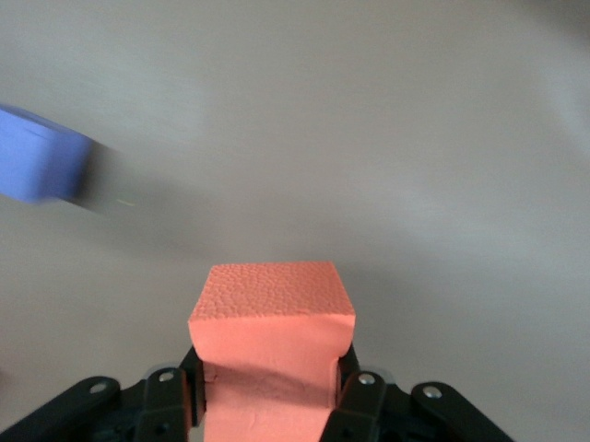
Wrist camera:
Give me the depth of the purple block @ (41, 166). 26.2 centimetres.
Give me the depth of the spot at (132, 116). 31.4 centimetres.
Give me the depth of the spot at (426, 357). 38.5 centimetres.
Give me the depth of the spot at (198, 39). 30.9 centimetres.
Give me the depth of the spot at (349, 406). 10.2 centimetres.
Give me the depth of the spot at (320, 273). 16.1 centimetres.
